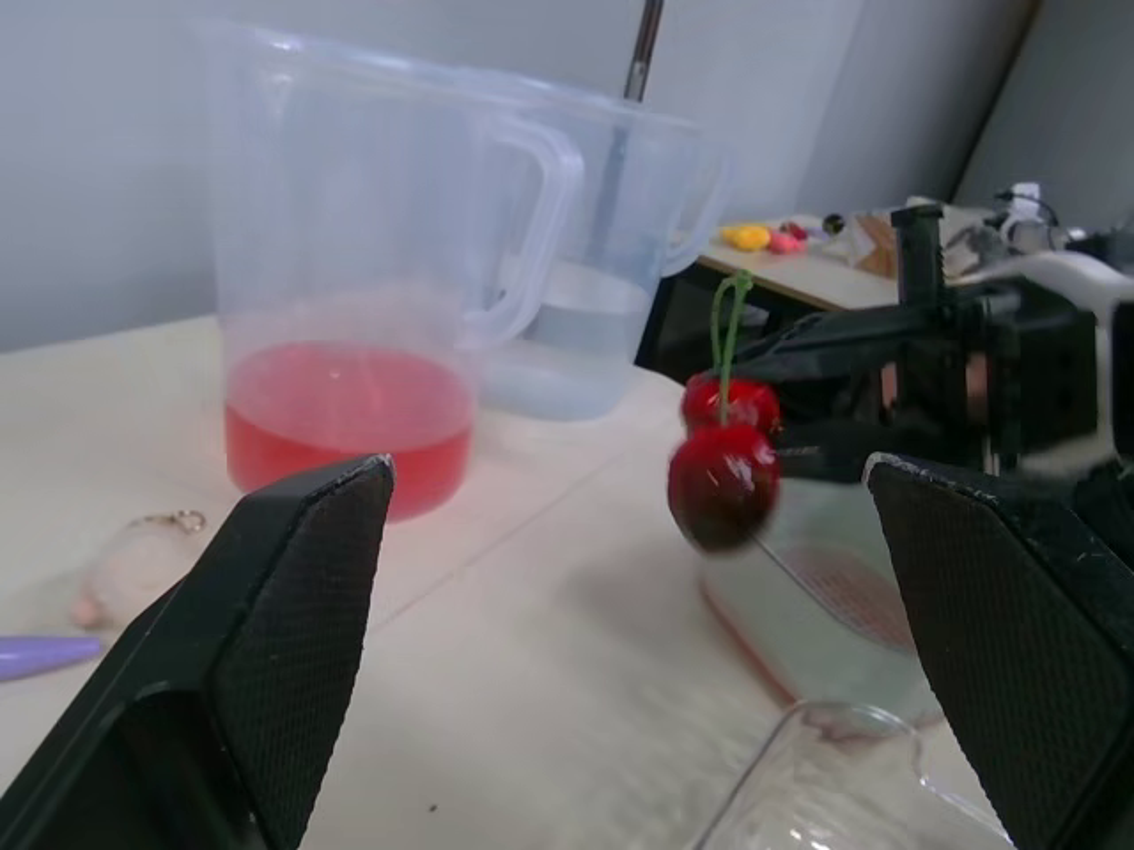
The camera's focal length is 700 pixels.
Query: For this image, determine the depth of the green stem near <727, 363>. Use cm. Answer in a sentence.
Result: The green stem near <727, 363> is at a depth of 18.4 cm.
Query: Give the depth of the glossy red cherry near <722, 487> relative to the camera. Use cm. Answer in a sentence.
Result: The depth of the glossy red cherry near <722, 487> is 15.5 cm.
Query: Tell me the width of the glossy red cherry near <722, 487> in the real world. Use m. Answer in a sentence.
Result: The width of the glossy red cherry near <722, 487> is 0.025 m.
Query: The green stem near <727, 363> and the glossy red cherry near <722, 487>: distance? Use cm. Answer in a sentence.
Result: The distance from the green stem near <727, 363> to the glossy red cherry near <722, 487> is 4.2 cm.
